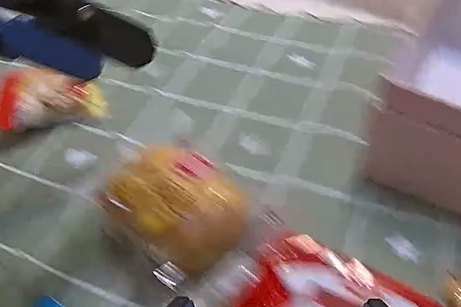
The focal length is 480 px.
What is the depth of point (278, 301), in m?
0.195
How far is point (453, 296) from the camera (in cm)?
21.0
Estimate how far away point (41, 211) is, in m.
0.240
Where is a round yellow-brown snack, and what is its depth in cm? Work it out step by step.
Location: (172, 200)
Opposite edges: (128, 162), (230, 248)
Size in the image = √((230 − 128)² + (248 − 162)²) = 133 px
True size ≈ 6.3 cm
Distance from the camera = focal length × true size ÷ size in the image = 480 × 6.3 ÷ 133 = 22.7 cm
